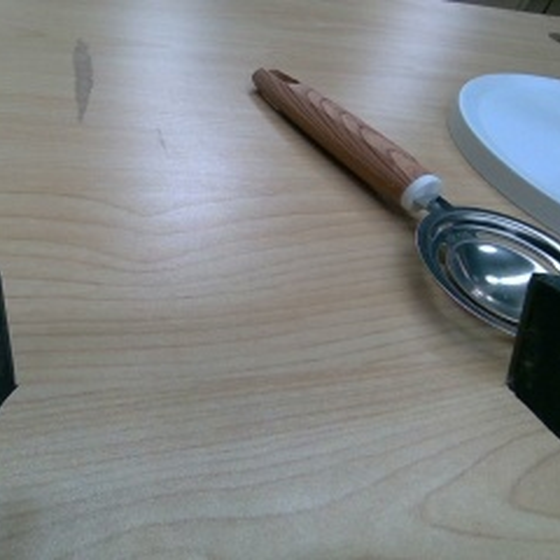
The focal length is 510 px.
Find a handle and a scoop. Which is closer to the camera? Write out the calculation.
Handle: at (362, 150), depth ~ 22.1 cm
Scoop: at (484, 250), depth ~ 18.9 cm
Compare the depths: 18.9 < 22.1
Answer: scoop
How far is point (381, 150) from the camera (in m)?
0.217
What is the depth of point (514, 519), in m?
0.129
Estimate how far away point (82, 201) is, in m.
0.187
